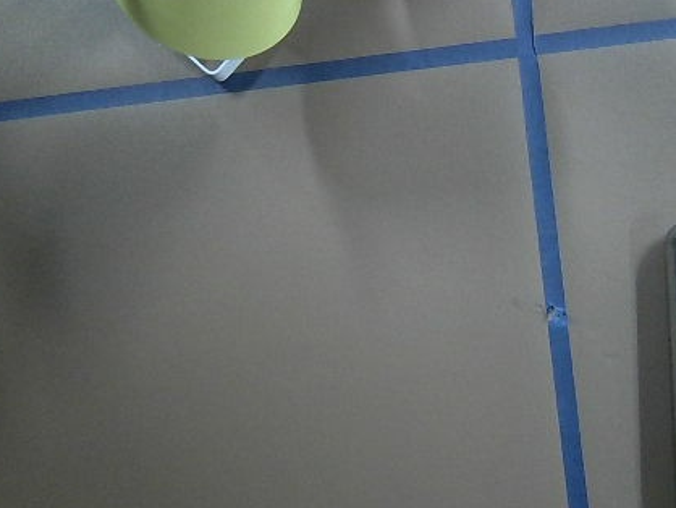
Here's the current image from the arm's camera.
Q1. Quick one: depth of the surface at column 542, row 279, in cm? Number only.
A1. 36.8

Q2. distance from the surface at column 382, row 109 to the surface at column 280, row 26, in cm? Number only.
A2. 9.5

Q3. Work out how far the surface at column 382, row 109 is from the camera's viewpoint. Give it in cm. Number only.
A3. 37.9

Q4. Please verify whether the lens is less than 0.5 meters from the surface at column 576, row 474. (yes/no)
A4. yes

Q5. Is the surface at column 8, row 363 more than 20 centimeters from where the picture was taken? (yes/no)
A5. yes

